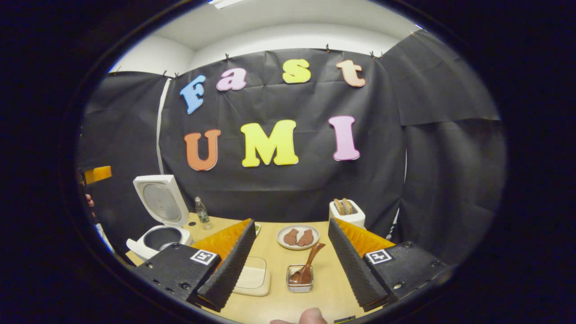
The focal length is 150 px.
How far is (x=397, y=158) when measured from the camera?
80.0 cm

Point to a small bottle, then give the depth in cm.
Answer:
[202,211], 64.7 cm

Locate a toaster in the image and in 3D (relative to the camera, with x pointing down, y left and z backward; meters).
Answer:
(346, 212), at (0.231, -0.244, -0.554)

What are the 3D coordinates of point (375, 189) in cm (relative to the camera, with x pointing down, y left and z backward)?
(18.3, -57.1, -82.9)

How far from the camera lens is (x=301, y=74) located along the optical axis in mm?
869

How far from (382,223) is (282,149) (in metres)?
0.960

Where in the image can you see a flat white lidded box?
(254, 277)

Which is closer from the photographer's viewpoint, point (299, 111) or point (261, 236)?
point (261, 236)

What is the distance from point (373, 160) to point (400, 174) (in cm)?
26.2

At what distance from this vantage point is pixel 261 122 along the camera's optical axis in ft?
2.956

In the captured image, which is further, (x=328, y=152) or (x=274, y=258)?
(x=328, y=152)

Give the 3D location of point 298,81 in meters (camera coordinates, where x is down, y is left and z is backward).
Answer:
(-0.678, -0.061, -0.874)

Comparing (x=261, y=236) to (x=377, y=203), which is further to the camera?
(x=377, y=203)

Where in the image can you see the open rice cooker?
(157, 238)

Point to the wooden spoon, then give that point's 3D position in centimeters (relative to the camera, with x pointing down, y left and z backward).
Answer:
(311, 260), at (31.7, -6.4, -33.1)

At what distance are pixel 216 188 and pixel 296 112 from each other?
0.795 metres

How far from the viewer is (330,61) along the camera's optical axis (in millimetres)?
842

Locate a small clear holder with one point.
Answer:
(300, 281)

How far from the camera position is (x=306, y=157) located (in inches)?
34.65

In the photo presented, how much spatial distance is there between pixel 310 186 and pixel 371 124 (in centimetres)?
62.6

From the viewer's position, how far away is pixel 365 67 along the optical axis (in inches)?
31.92

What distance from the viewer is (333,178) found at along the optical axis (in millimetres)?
862

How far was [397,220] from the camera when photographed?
31.66 inches
